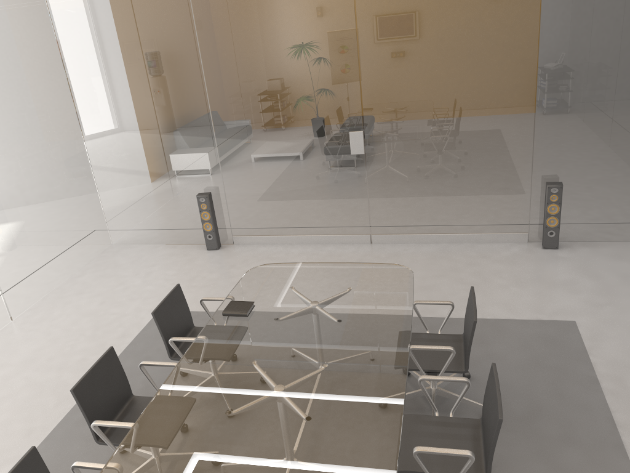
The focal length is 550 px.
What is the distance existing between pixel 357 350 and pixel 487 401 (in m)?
0.78

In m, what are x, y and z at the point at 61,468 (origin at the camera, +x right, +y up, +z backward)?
(-1.66, -1.52, -3.58)

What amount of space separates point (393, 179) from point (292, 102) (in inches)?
54.2

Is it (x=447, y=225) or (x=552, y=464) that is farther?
(x=447, y=225)

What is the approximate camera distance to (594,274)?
5172 millimetres

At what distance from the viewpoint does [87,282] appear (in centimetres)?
619

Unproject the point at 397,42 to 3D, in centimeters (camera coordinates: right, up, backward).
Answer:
(81, 192, -541)

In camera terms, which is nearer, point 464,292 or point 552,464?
point 552,464

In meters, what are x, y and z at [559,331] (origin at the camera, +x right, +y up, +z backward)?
(1.97, -0.76, -4.39)

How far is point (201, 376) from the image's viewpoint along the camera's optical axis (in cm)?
314

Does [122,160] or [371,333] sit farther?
[122,160]

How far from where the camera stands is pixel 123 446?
106 inches

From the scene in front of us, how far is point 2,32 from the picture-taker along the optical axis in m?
5.45

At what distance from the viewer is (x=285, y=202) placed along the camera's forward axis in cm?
637

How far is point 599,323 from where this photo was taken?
4.44 m

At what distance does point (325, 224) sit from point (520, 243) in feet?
7.12

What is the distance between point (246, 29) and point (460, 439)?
4505 millimetres

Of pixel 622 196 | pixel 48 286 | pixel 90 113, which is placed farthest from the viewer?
pixel 90 113

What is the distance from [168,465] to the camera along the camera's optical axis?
8.32 ft

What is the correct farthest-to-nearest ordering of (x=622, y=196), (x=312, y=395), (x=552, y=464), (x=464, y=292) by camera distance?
1. (x=622, y=196)
2. (x=464, y=292)
3. (x=552, y=464)
4. (x=312, y=395)

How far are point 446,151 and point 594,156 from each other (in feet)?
4.74

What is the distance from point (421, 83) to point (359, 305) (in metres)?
2.82

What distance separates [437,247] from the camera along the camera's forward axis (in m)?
6.08
